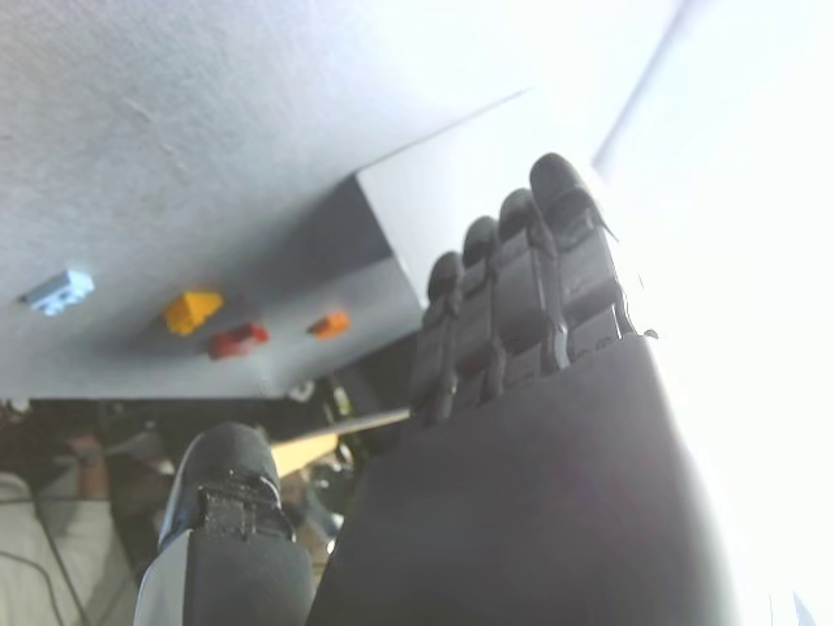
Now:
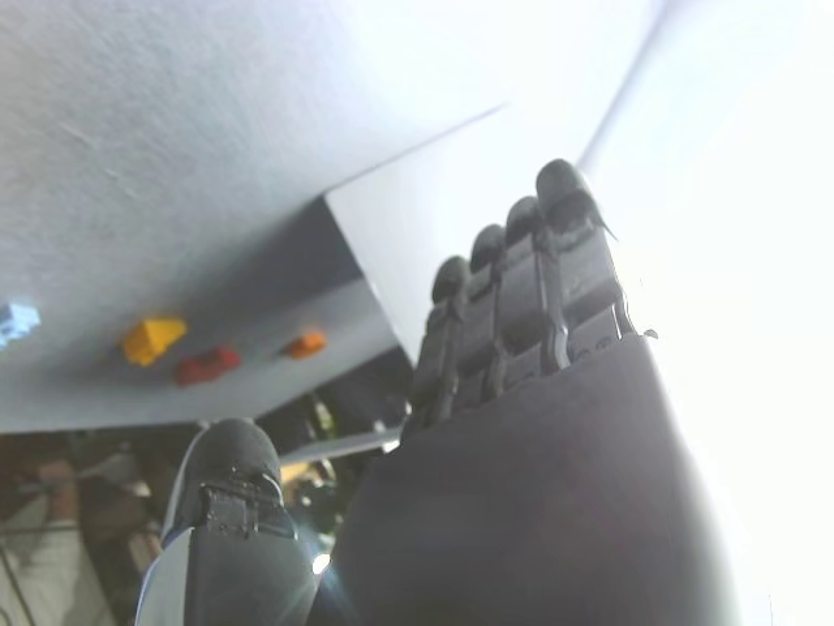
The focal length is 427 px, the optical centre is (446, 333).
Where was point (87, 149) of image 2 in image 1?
[147, 124]
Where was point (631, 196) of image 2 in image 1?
[654, 181]
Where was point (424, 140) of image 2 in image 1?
[451, 121]
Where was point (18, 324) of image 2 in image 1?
[75, 289]
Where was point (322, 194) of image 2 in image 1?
[354, 173]
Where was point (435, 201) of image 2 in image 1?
[461, 181]
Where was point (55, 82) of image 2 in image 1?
[124, 61]
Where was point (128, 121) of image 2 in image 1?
[184, 99]
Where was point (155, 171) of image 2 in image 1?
[205, 147]
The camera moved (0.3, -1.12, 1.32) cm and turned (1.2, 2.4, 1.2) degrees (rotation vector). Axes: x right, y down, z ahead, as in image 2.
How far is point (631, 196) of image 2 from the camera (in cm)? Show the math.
Match in image 1: (654, 181)
Lens distortion: small
With the camera's turn undone = (654, 181) rotated by (-1.2, -2.4, -1.2) degrees = (628, 190)
Parallax in y = 190 - 196 = -6 px, too small to triangulate
Depth ≈ 42.7 cm
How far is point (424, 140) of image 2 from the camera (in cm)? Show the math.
Match in image 1: (451, 121)
Lens distortion: small
With the camera's turn undone = (451, 121) rotated by (-1.2, -2.4, -1.2) degrees = (429, 132)
Parallax in y = 132 - 140 = -8 px, too small to triangulate
Depth ≈ 27.6 cm
